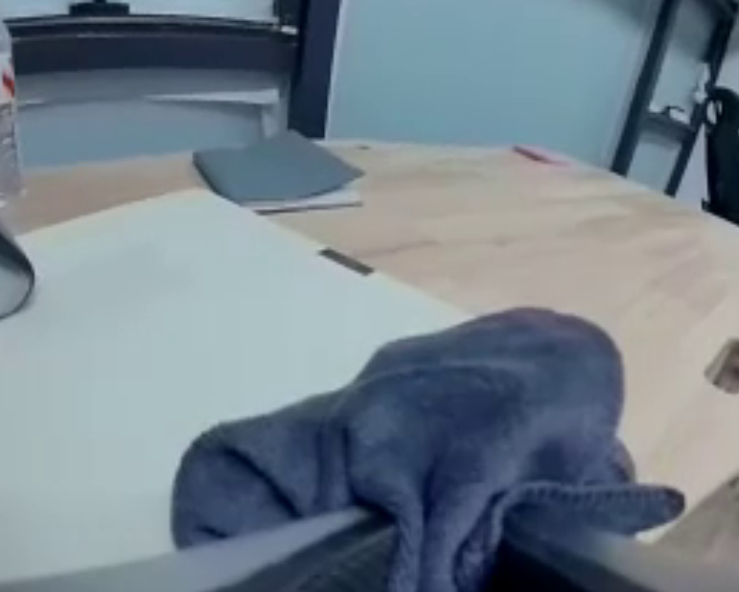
### depth of the surface at column 697, row 331
A rough figure will do.
Around 341 mm

### The surface at column 265, row 492 is how far from the camera? A rough figure will do.
Around 113 mm

### Tell me how far it is between the surface at column 349, row 142 and the surface at column 570, row 33. A rough figure will do.
Around 1224 mm

### In this image, which is closer: the surface at column 349, row 142 or the surface at column 185, row 182?
The surface at column 185, row 182

